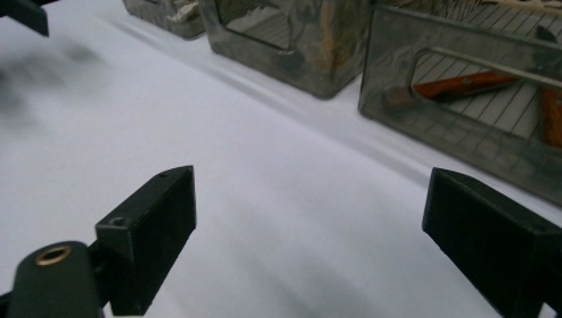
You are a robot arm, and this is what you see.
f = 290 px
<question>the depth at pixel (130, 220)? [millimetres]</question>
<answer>Close to 63 mm.</answer>
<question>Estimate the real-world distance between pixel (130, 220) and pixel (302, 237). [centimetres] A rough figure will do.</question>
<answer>I get 10 cm.</answer>
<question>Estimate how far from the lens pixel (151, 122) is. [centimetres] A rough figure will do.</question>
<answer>Pixel (151, 122) sits about 23 cm away.</answer>
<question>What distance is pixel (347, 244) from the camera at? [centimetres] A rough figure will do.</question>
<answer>That's 15 cm.</answer>
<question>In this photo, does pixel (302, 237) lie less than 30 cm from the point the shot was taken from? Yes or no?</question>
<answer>Yes.</answer>
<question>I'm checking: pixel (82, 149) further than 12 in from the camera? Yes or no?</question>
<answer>No.</answer>
